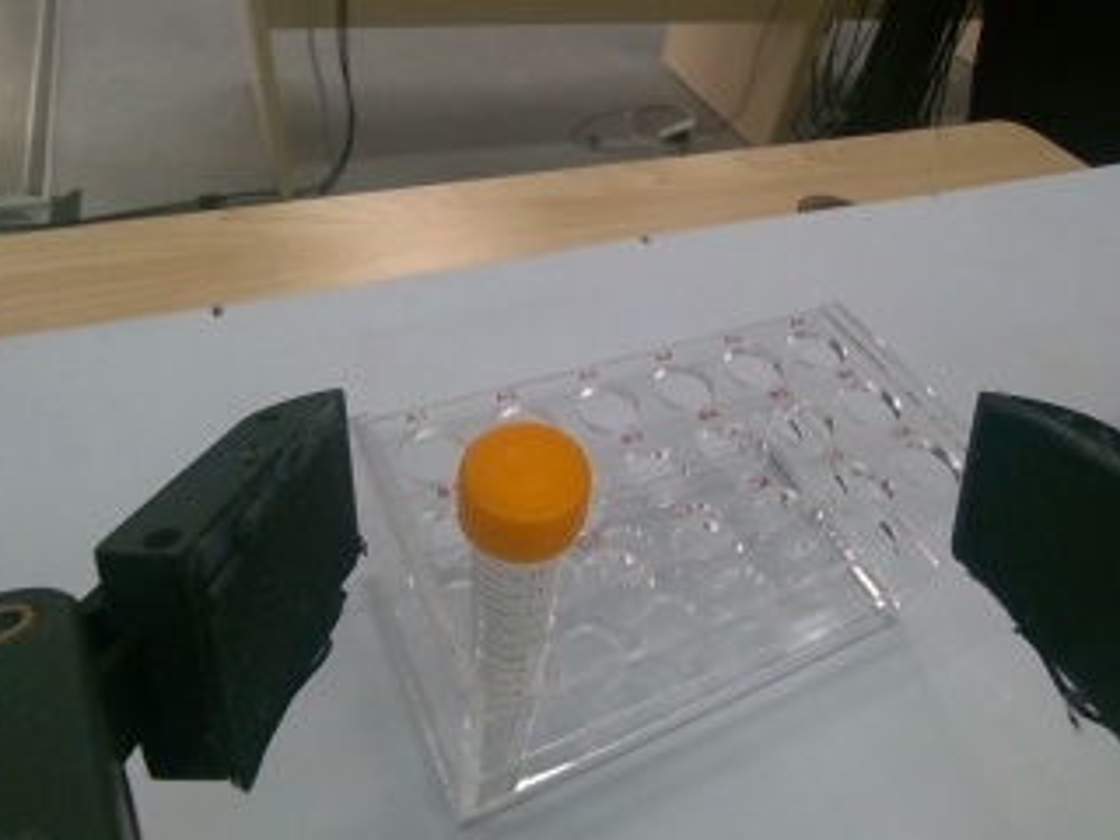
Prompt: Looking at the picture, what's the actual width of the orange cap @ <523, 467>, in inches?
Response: I'd put it at 0.8 inches.

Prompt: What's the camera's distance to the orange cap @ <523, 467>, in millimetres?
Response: 119 millimetres from the camera.

